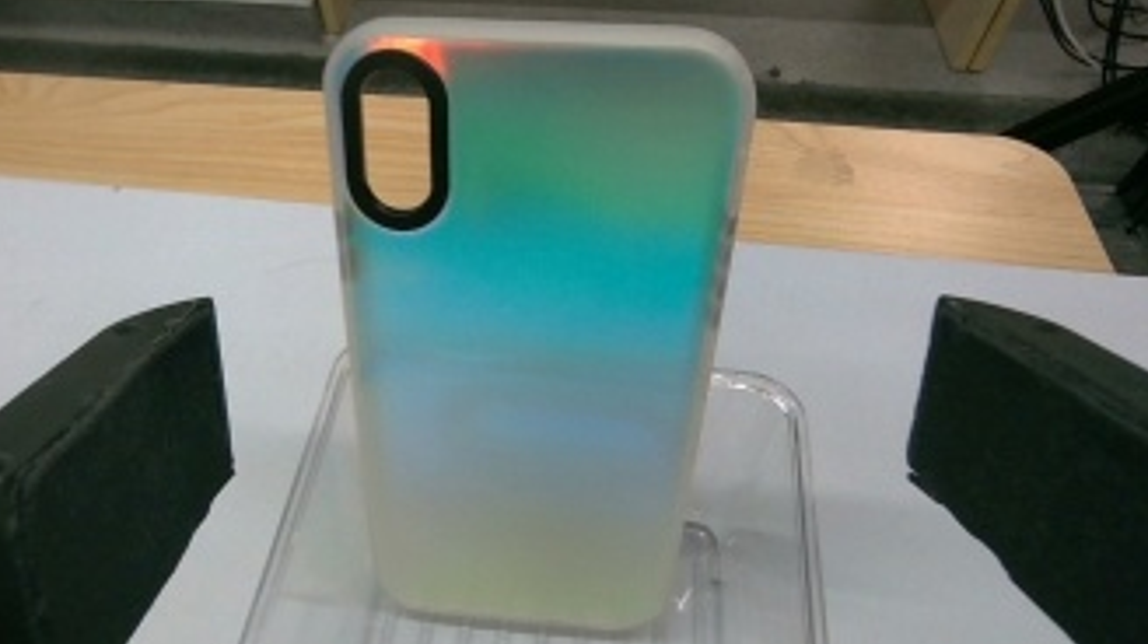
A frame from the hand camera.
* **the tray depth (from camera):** 19.2 cm
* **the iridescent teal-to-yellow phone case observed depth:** 14.5 cm
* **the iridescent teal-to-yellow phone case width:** 7.2 cm
